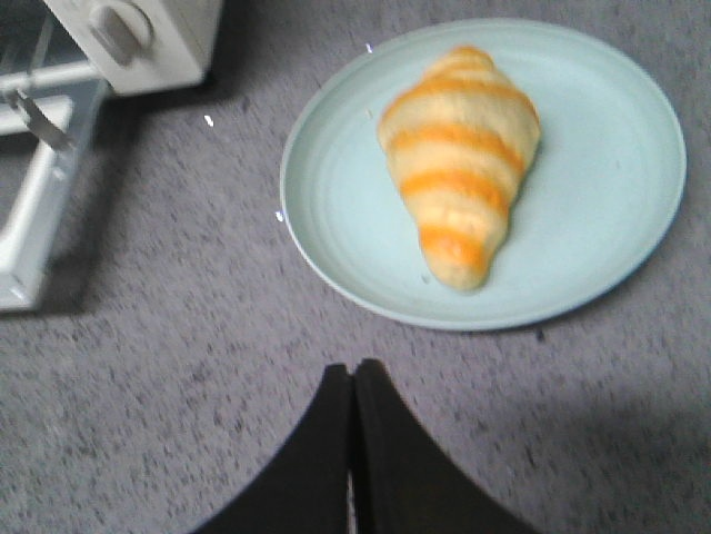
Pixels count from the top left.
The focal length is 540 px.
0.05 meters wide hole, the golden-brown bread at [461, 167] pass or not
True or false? false
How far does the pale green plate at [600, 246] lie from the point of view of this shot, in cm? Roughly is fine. 26
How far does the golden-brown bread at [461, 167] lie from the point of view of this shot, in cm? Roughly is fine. 26
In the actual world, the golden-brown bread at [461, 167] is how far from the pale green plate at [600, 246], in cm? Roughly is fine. 8
